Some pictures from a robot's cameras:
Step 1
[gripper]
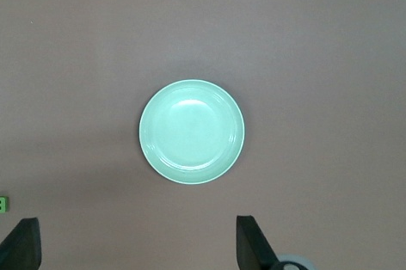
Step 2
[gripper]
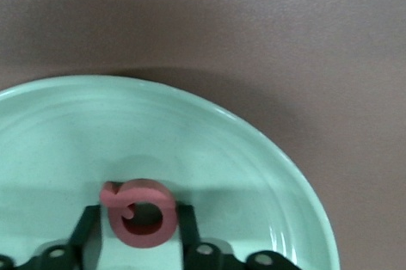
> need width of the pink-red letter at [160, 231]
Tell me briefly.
About 3.1 cm across.
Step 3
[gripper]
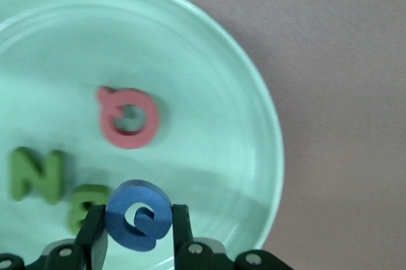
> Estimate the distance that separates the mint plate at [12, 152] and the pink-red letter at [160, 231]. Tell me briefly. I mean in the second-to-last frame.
Close to 7.6 cm.
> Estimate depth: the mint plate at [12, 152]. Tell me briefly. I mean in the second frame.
Its depth is about 15.1 cm.
